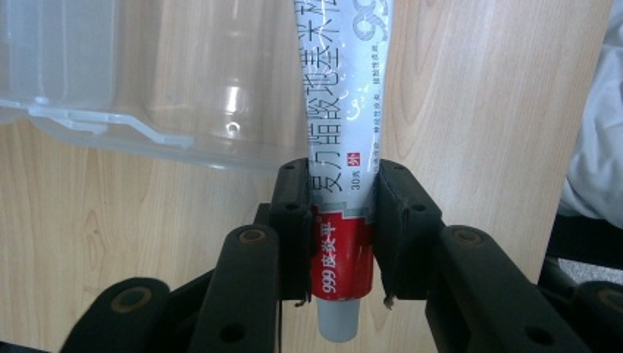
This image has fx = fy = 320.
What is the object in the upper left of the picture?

A clear plastic container

Camera distance of the spot at column 269, row 264? Reply in plain English.

6.5 cm, roughly.

How far off is the tube at pixel column 340, row 111 from whoever took this picture? Reply in plain English.

Approximately 8.5 cm.

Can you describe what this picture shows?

A black robotic gripper holds a white and red tube with Chinese writing above a light wood-grain surface, with a clear plastic container nearby.

Is the spot at column 397, row 94 nearer to the camera than the spot at column 49, row 249, or the other way round? Reply in plain English.

Should be the spot at column 397, row 94.

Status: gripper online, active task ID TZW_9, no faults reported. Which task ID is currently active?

TZW_9

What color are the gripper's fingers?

Black

